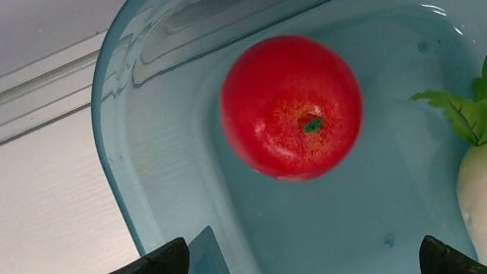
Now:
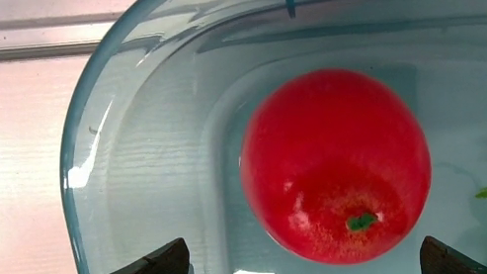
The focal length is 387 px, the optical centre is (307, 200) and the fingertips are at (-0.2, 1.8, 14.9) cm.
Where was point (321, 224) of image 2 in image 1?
[284, 134]
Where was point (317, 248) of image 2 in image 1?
[289, 156]
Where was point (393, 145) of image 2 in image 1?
[315, 64]
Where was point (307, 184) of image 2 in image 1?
[265, 111]
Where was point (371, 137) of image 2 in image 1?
[298, 63]
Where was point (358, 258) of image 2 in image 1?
[323, 159]
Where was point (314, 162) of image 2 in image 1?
[266, 96]
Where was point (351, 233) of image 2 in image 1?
[309, 137]
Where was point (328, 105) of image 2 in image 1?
[263, 56]
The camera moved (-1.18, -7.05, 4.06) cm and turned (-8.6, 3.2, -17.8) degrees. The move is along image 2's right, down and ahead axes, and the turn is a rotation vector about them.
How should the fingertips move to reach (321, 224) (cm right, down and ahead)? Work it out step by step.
Same point in image 1: (284, 134)
Lens distortion: small
Corrected for the turn = (284, 134) rotated by (8.6, -3.2, 17.8) degrees = (293, 65)
Parallax in y = 65 - 224 = -159 px
Pixels from centre = 65 - 200 = -135 px
Depth = (focal length · move down - pixels from centre · move ahead) / parallax = (387 · (-7.05) - (-135) · 4.06) / (-159) = (-2728.35 - (-548.1)) / (-159) = -2180.25 / (-159) = 13.7 cm
Right of the camera = (x - centre x) · depth / focal length = (321 - 307) · 13.7 / 387 = 0.5 cm
Down from the camera = (y - centre y) · depth / focal length = (224 - 200) · 13.7 / 387 = 0.8 cm
From the fingertips = (right, down, depth) - fingertips = (0.5, 0.8, 13.7) - (-0.2, 1.8, 14.9) = (0.7, -1.0, -1.2) cm
Is that point where the fingertips would close? maybe
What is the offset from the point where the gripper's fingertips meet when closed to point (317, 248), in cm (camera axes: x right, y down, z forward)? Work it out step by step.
Same point in image 1: (289, 156)
Lens distortion: small
Corrected for the turn = (289, 156) rotated by (8.6, -3.2, 17.8) degrees = (291, 89)
Parallax in y = 89 - 248 = -159 px
Pixels from centre = 89 - 200 = -111 px
Depth = (focal length · move down - pixels from centre · move ahead) / parallax = (387 · (-7.05) - (-111) · 4.06) / (-159) = (-2728.35 - (-450.66)) / (-159) = -2277.69 / (-159) = 14.3 cm
Right of the camera = (x - centre x) · depth / focal length = (317 - 307) · 14.3 / 387 = 0.4 cm
Down from the camera = (y - centre y) · depth / focal length = (248 - 200) · 14.3 / 387 = 1.8 cm
From the fingertips = (right, down, depth) - fingertips = (0.4, 1.8, 14.3) - (-0.2, 1.8, 14.9) = (0.6, 0.0, -0.6) cm
Is that point where the fingertips would close? yes
